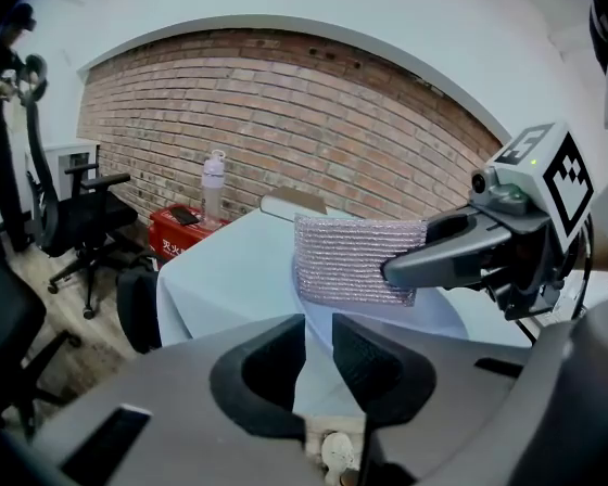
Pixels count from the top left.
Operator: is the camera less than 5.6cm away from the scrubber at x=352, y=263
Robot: no
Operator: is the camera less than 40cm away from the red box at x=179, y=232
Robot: no
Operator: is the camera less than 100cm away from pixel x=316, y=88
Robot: yes
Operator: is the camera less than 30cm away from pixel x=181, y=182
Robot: no
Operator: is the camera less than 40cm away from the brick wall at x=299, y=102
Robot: no
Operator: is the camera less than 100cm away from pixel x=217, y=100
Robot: yes
